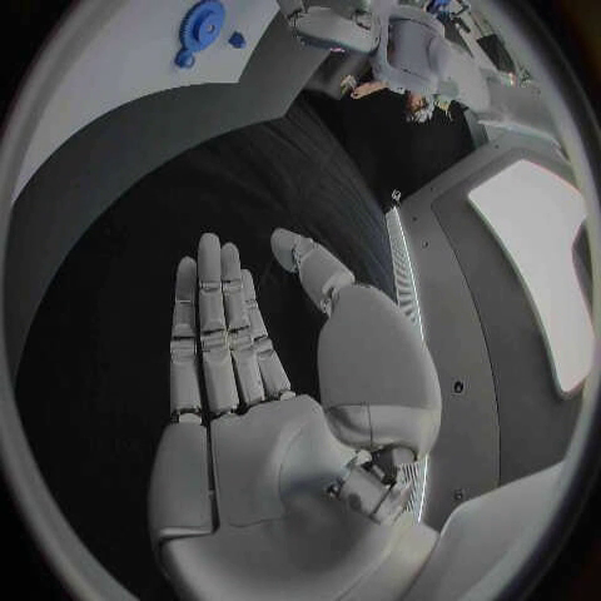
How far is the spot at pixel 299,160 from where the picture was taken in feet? 4.1
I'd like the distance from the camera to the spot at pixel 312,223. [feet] 3.8
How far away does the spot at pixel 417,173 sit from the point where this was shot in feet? 7.3
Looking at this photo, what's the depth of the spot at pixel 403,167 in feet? 7.4
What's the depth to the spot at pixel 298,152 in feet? 4.2
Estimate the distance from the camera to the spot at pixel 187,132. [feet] 0.7
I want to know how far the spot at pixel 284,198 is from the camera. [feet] 3.3
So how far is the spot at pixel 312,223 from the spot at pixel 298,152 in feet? 2.1
